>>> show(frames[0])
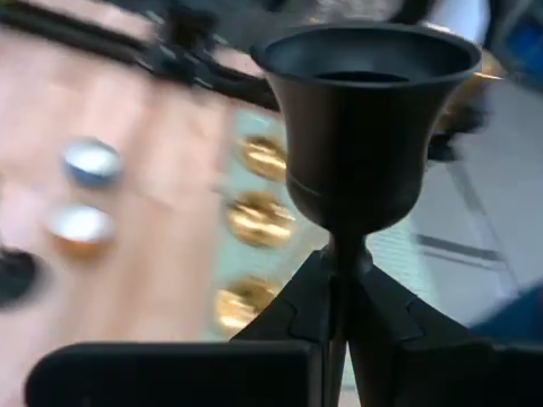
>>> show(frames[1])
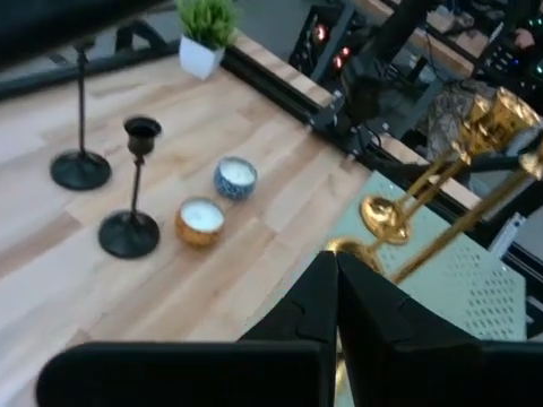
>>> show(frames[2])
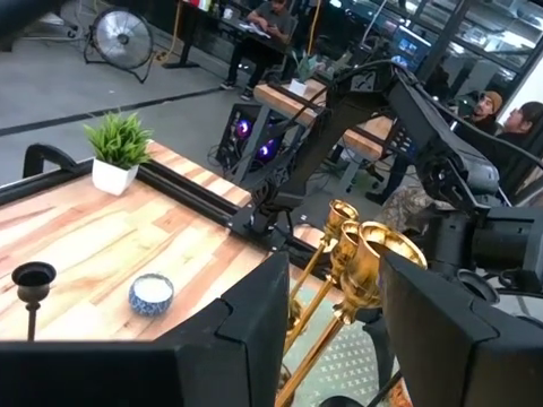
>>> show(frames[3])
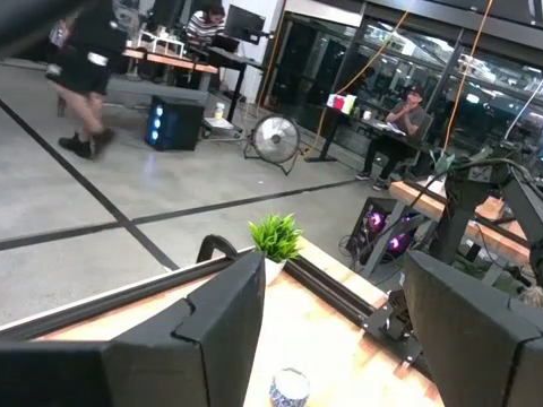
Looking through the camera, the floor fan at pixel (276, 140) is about 483.1 centimeters away.
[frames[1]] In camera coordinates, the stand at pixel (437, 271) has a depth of 41.4 centimeters.
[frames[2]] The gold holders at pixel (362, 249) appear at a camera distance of 15.2 centimeters.
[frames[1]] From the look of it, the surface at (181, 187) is 56.3 centimeters from the camera.
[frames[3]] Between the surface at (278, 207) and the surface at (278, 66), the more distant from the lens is the surface at (278, 66).
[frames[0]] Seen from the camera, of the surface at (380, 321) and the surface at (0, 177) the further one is the surface at (0, 177).
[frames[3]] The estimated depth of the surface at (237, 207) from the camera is 353.9 centimeters.
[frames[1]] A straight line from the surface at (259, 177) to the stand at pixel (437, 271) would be 34.0 centimeters long.
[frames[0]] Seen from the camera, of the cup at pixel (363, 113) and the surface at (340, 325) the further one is the surface at (340, 325).
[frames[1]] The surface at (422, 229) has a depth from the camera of 45.2 centimeters.
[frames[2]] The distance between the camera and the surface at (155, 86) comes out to 452.0 centimeters.
